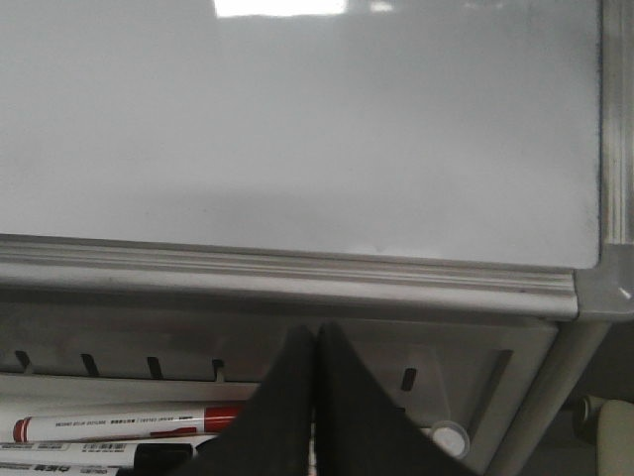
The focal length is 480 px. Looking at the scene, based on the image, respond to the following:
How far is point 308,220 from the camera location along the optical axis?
205 millimetres

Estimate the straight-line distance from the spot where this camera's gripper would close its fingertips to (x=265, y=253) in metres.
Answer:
0.092

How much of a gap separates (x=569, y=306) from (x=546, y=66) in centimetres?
10.0

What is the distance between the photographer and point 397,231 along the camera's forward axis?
203mm

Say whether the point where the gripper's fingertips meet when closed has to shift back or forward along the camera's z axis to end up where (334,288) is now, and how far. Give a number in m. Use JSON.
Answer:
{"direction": "forward", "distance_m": 0.079}

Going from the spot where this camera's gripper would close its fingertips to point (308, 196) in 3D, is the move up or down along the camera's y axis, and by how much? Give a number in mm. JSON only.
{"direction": "up", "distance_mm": 45}

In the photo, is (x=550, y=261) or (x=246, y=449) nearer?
(x=246, y=449)

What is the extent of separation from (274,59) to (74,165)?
0.095 meters

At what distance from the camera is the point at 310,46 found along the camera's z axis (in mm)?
207

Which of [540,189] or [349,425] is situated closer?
[349,425]

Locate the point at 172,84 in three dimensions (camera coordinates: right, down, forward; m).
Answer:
(-0.063, -0.060, 0.206)

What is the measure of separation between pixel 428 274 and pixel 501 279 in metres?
0.029

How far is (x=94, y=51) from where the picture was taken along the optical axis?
0.677ft

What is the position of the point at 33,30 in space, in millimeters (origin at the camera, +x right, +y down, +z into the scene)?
(-122, -83, 207)

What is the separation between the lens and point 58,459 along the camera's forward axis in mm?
275

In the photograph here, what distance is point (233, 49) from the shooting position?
0.207 metres

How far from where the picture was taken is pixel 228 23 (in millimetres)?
208

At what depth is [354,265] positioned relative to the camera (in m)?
0.200

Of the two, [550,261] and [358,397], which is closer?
[358,397]

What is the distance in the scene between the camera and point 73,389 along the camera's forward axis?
30.9cm

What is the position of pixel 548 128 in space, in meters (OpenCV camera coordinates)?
(0.095, -0.042, 0.205)

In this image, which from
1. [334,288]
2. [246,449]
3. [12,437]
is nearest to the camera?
[246,449]

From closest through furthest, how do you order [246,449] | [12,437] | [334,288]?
[246,449]
[334,288]
[12,437]

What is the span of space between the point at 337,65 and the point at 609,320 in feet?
0.495

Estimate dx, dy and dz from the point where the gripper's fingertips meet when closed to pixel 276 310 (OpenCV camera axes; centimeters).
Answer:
(-2.0, 0.5, 9.9)

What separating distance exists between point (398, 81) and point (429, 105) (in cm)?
1.6
